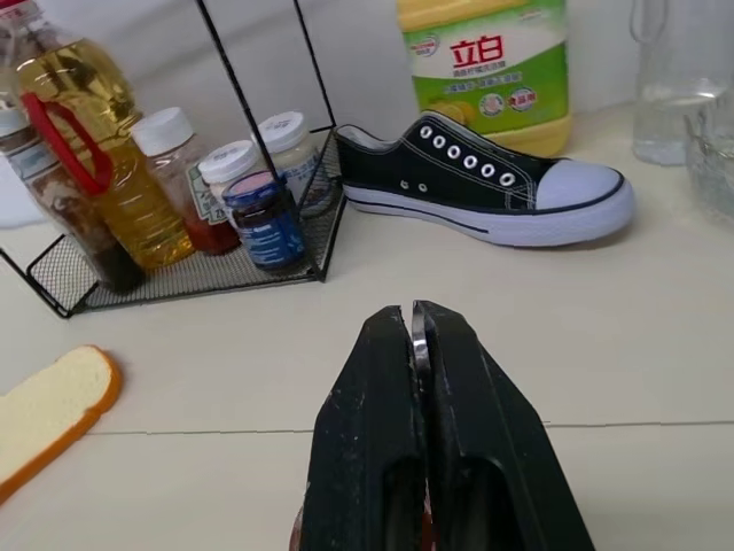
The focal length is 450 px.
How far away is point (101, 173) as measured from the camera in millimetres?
435

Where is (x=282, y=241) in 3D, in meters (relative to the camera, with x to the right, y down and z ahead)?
(-0.067, -0.030, 0.393)

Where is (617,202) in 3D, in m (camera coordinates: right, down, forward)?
(0.178, -0.051, 0.312)

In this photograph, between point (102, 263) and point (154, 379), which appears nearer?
point (154, 379)

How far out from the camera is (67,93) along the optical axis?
40.0 centimetres

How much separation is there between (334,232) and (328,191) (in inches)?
2.14

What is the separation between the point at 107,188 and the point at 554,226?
1.328 ft

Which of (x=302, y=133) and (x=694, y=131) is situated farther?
(x=302, y=133)

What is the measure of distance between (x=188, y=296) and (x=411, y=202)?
22.9 centimetres

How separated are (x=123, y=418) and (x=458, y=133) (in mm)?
340

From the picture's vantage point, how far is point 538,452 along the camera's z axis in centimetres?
6.2

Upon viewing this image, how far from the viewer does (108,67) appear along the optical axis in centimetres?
41.8

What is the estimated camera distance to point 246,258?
461 mm

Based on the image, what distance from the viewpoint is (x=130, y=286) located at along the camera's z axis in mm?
473

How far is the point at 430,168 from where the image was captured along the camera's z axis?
38.3 cm

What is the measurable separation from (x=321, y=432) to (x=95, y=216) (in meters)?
0.450

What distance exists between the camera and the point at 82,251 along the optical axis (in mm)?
448

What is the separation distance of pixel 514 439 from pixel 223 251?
1.468 ft

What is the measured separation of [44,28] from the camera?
0.392m

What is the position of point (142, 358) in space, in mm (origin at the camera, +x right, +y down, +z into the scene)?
(-184, 69, 384)

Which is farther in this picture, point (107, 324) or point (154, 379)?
point (107, 324)
